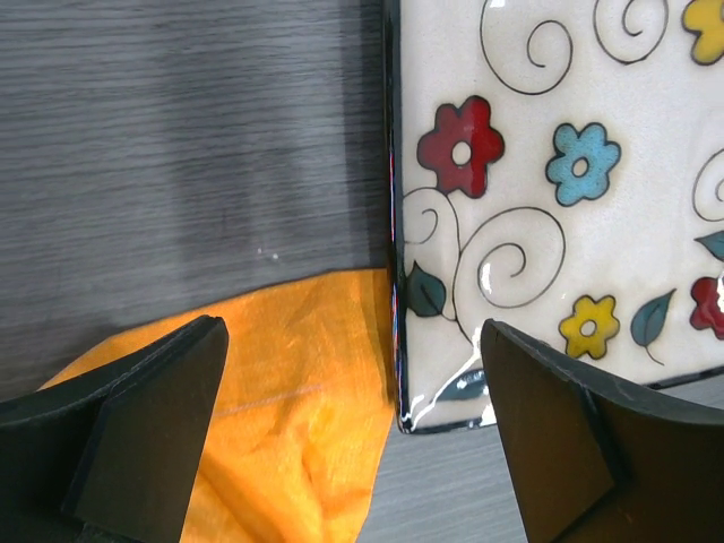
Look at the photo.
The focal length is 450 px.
Query: how far between the bright orange cloth at (295, 396) and pixel (415, 239)
Use centimetres. Leave out the unit.
Result: 7.8
Query: how far between pixel (233, 475) and pixel (49, 293)
Use centimetres. Leave out the unit.
Result: 10.2
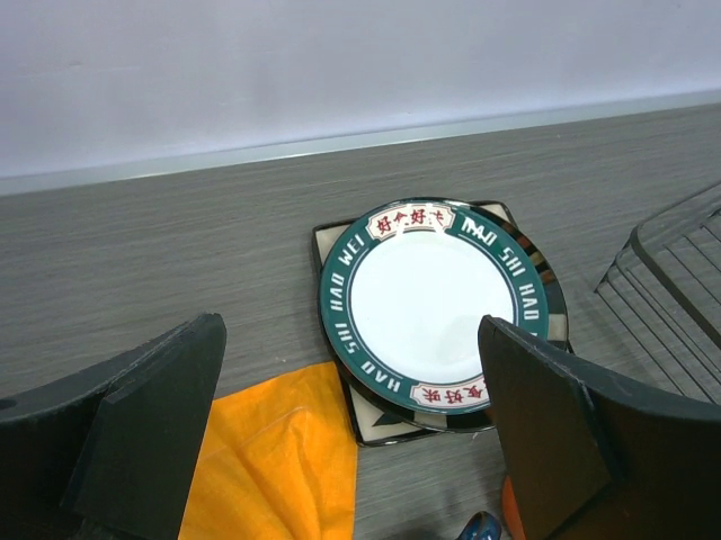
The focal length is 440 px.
Query: how far between the round plate at (434, 302) and pixel (284, 309)
Use centimetres. Leave out the unit.
Result: 13.8
Query: how far between pixel (557, 198) and pixel (149, 69)
Use centimetres. Leave out the unit.
Result: 44.2
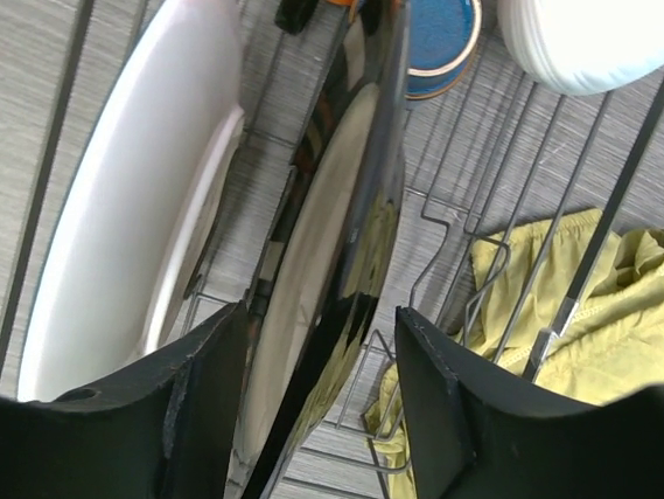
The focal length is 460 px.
Query: how far between pixel (566, 63) and the upright white dish at (130, 215)
Use centimetres. Leave out the unit.
Result: 21.8
Query: how far between the small dark-blue cup at (438, 29) and pixel (351, 379)
Use centimetres. Leave out the unit.
Result: 23.4
